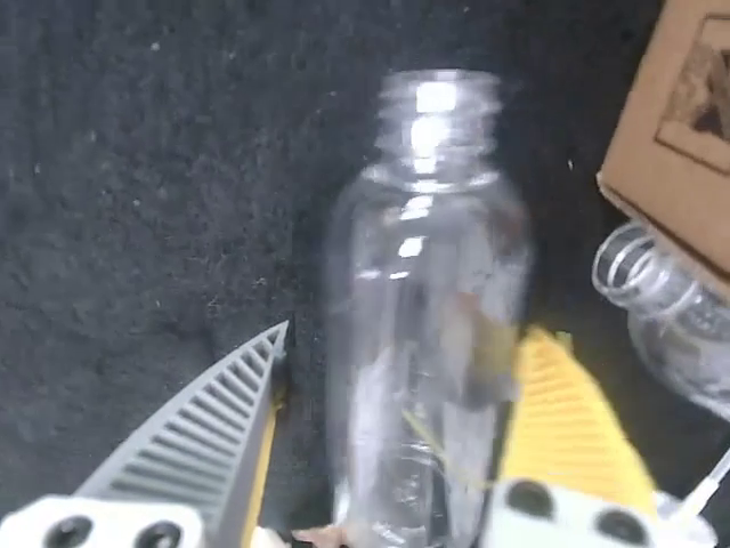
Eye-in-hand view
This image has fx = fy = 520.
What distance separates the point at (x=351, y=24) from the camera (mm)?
about 108mm

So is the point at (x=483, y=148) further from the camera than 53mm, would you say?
yes

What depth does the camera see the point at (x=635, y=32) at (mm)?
about 110mm

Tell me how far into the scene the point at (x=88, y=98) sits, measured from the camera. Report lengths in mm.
about 113mm

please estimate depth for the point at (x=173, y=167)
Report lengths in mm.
about 121mm

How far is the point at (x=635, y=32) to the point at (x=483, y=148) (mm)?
about 39mm

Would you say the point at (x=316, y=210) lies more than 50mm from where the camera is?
yes

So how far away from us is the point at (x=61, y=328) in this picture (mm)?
about 140mm

